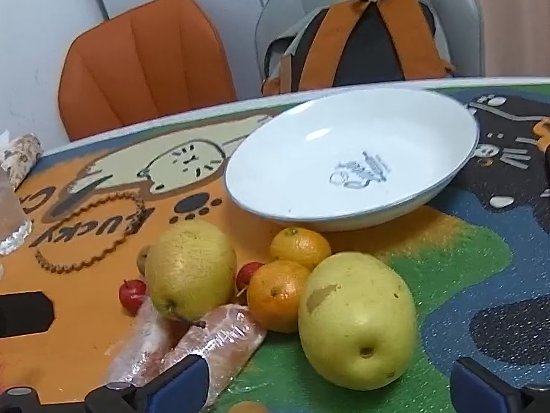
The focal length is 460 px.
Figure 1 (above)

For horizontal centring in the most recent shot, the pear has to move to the right.
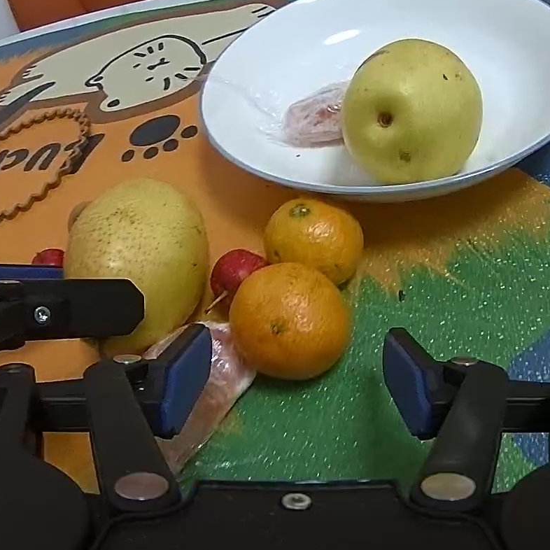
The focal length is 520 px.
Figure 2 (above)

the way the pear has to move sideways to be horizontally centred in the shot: left.
